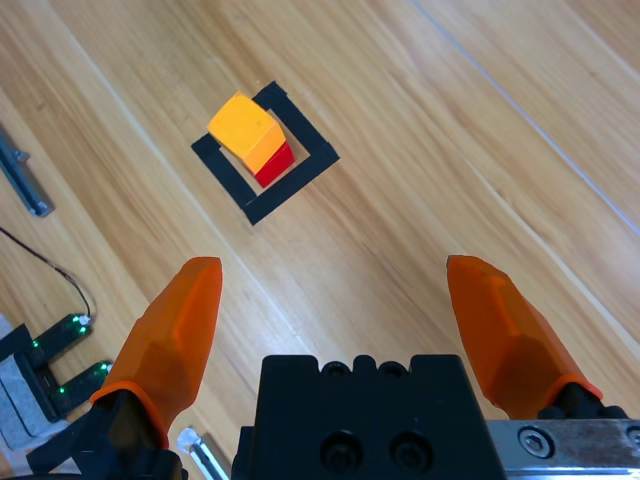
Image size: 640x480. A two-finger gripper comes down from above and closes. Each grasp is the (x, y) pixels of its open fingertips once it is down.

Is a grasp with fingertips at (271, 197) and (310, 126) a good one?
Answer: No

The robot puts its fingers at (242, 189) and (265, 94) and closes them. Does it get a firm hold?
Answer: Yes

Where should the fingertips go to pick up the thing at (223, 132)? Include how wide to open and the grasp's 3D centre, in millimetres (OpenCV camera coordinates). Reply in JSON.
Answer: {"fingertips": [[246, 193], [261, 90]], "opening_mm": 89, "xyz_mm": [-54, -88, 320]}

